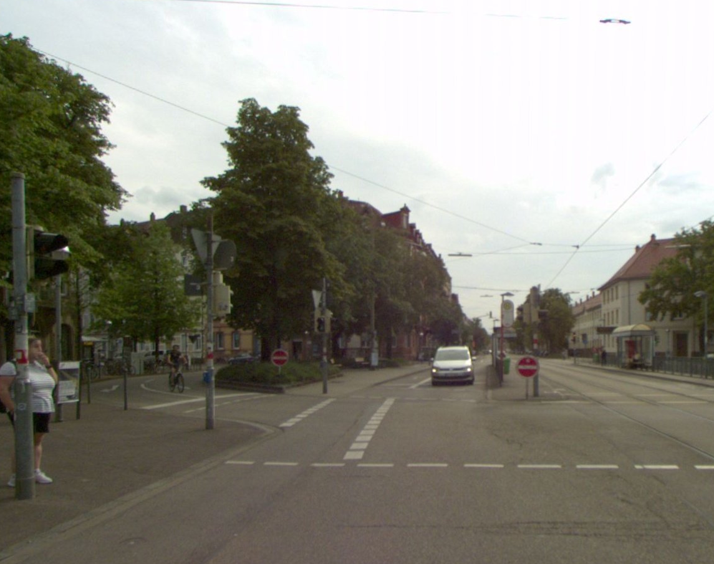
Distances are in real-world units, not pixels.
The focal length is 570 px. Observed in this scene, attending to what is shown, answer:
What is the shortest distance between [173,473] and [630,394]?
1613 centimetres

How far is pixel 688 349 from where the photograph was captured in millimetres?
62392

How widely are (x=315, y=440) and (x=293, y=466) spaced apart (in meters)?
2.07

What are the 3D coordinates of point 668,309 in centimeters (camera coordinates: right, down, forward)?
(3371, 282, 5752)

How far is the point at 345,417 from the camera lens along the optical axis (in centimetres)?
1357

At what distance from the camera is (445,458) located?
26.2 feet

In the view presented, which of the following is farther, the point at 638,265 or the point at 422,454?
the point at 638,265

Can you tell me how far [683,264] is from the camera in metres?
60.0

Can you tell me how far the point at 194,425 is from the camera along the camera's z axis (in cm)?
1296

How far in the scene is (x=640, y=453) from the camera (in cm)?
796

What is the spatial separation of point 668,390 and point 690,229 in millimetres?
46733

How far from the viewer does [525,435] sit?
1014 centimetres

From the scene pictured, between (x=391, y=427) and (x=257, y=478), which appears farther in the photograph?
(x=391, y=427)

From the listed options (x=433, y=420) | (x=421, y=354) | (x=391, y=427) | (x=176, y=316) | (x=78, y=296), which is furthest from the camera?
(x=421, y=354)

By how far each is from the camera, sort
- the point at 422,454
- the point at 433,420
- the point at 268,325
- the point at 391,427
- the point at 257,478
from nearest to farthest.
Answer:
the point at 257,478 < the point at 422,454 < the point at 391,427 < the point at 433,420 < the point at 268,325

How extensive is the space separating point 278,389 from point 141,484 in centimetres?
1444

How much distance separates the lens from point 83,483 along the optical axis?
727 centimetres

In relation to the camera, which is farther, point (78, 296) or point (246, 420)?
point (78, 296)

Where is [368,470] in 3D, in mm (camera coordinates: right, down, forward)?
(202, 2621, 7626)

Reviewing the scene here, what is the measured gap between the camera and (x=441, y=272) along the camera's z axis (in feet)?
166

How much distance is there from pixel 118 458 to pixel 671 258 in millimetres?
64360

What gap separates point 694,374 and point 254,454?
2486 cm

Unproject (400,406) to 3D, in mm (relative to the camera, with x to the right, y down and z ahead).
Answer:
(1339, 3610, 16048)
